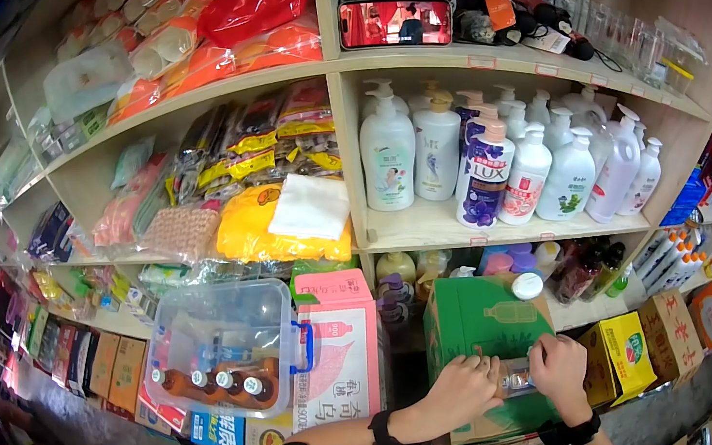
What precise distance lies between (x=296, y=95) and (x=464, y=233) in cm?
47.6

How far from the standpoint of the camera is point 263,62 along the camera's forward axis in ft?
1.190

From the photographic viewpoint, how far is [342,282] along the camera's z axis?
0.563 m

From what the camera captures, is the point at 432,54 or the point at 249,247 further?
the point at 249,247

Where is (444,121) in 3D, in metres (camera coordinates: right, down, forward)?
(0.166, -0.196, 0.535)

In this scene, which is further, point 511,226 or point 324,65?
point 511,226

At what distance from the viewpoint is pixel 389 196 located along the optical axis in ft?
2.068

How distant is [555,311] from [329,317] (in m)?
0.758

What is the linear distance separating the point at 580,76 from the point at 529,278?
369 mm

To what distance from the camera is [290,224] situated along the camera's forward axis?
58.8 cm

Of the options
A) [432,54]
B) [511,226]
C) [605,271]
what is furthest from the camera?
[605,271]

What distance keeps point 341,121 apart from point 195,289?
2.170ft

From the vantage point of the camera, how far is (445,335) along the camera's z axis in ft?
1.512

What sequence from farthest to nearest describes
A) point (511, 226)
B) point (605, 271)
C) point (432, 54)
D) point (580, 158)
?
1. point (605, 271)
2. point (511, 226)
3. point (580, 158)
4. point (432, 54)

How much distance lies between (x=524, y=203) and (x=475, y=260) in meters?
0.377

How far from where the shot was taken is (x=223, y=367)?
62.8 centimetres

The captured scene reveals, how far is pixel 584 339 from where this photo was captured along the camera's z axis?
0.725 metres

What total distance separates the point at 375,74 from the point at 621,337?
3.540ft

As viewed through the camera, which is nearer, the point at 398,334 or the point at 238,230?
the point at 238,230

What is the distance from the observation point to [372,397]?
45.2cm

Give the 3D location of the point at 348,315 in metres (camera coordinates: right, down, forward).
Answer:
(-0.018, 0.180, 0.562)

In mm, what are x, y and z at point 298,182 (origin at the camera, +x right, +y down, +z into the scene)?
(-125, -85, 633)

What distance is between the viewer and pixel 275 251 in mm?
582
